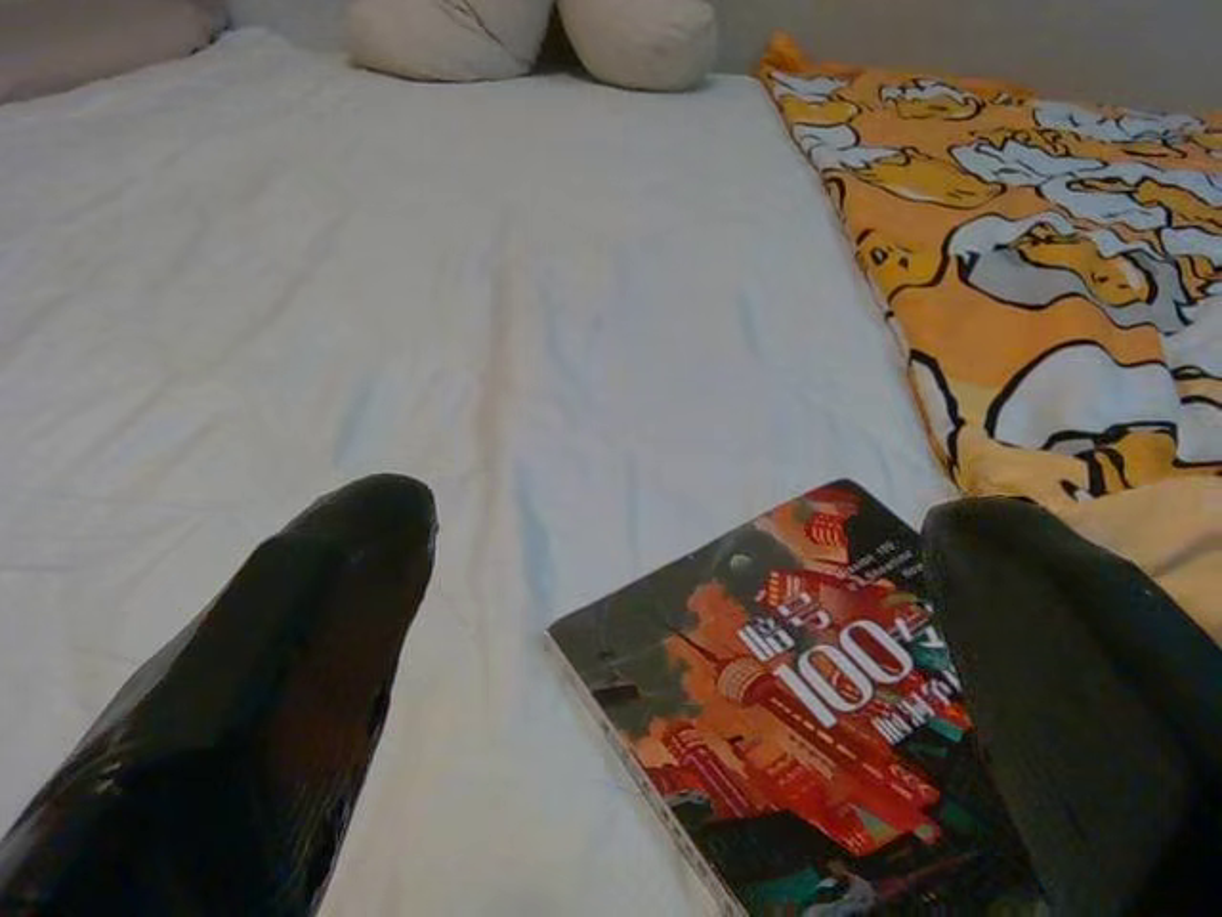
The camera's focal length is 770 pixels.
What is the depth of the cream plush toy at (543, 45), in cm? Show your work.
Physical size: about 44.8 cm
Opposite edges: (350, 45), (715, 45)
Size in the image = 715 - 350 = 365 px
Distance from the camera = focal length * physical size / size in the image = 770 * 44.8 / 365 = 94.5 cm
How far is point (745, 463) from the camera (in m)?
0.354
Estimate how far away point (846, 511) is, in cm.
30.6
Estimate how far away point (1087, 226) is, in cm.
60.7
